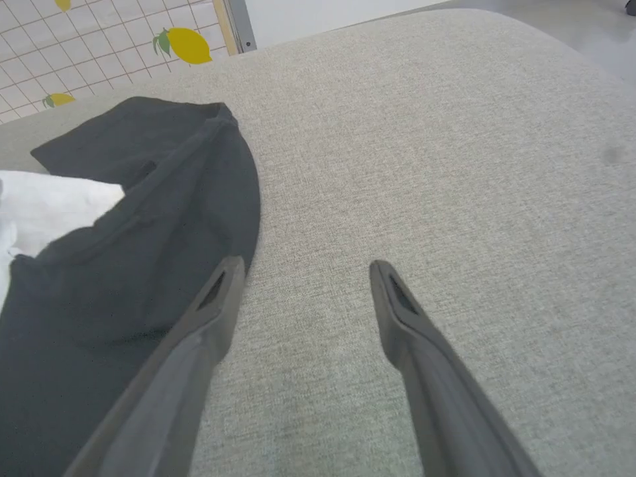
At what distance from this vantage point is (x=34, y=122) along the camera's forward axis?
0.292 metres

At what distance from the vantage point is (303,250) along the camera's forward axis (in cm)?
18.2

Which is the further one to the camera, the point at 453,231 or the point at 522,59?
the point at 522,59

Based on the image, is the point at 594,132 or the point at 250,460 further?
the point at 594,132

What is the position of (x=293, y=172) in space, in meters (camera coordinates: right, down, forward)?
(-0.017, -0.044, 0.216)

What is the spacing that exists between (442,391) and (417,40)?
1.120 feet

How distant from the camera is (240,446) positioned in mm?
133

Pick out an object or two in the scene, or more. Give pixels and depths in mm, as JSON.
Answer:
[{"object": "black sleeve", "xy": [148, 218], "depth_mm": 179}]

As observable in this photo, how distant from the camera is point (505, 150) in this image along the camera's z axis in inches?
8.77

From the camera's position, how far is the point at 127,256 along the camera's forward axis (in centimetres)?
16.8

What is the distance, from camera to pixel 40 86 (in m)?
0.698

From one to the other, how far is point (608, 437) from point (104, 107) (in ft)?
1.338

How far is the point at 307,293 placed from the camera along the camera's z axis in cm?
16.9

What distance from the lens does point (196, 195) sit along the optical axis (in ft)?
0.640

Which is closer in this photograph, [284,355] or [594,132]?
[284,355]

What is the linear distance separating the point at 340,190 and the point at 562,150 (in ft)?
0.493

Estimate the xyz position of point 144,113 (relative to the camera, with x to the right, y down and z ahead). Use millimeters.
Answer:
(-142, -102, 254)

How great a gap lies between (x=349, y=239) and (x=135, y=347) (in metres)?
0.124
